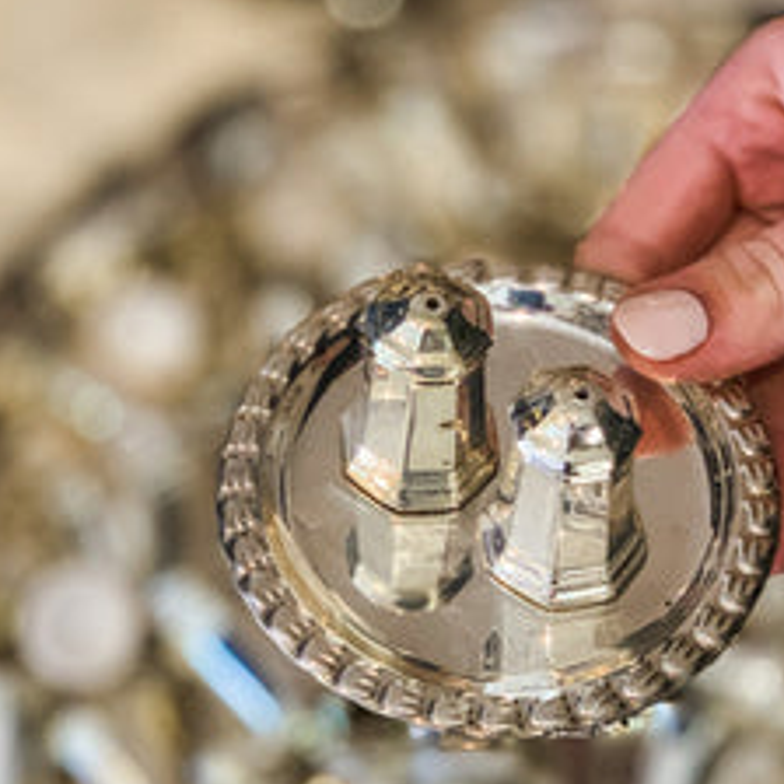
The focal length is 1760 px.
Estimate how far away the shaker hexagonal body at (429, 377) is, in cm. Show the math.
Edge pixels: (420, 267), (418, 515)
Actual span ≈ 6.2 cm
Apparent span = √((420 − 418)² + (515 − 267)²) = 248 px
Depth = focal length × actual span / apparent span = 1760 × 6.2 / 248 = 44.0 cm
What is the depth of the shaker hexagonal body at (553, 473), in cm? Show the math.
Edge pixels: (562, 367), (562, 611)
Actual span ≈ 6.0 cm
Apparent span = 611 − 367 = 244 px
Depth = focal length × actual span / apparent span = 1760 × 6.0 / 244 = 43.3 cm
